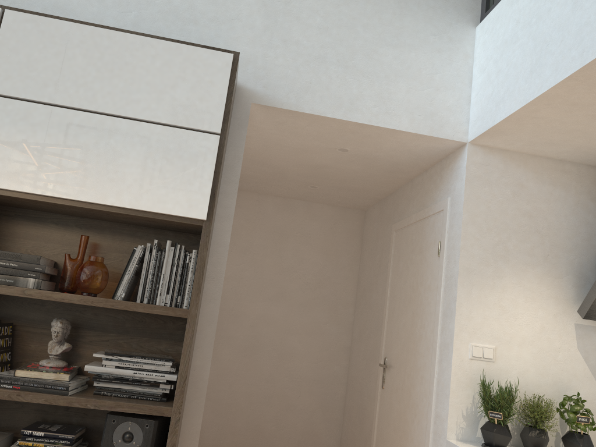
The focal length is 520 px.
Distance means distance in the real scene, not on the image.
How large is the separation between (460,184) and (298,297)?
2117 millimetres

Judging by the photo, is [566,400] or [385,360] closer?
[566,400]

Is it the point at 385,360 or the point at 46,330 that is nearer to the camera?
the point at 46,330

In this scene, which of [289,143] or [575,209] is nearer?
[575,209]

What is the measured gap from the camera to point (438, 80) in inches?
113

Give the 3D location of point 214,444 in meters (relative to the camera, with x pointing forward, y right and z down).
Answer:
(4.25, -0.69, 1.82)

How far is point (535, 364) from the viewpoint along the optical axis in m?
2.69

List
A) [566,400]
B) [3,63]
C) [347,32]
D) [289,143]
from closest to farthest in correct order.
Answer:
[3,63]
[566,400]
[347,32]
[289,143]

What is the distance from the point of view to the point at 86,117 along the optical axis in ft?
7.19

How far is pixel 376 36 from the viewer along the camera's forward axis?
2.86m

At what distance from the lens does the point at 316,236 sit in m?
4.67

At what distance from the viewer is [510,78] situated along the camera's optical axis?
8.15 feet

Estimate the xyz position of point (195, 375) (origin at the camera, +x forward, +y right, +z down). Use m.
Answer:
(2.42, -0.48, 0.71)

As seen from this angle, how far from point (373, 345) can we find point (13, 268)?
261 centimetres

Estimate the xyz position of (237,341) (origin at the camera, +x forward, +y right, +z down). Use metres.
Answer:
(4.42, -0.52, 1.01)

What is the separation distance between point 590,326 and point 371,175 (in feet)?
5.39

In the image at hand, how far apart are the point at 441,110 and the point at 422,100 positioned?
12cm

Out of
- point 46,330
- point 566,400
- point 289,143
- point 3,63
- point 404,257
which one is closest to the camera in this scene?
point 3,63

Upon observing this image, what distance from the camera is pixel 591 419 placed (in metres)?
2.68

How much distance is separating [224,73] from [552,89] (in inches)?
55.2

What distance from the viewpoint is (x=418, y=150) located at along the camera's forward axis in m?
3.05

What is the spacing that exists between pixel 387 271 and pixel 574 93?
1995 millimetres

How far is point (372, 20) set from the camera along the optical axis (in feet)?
9.41
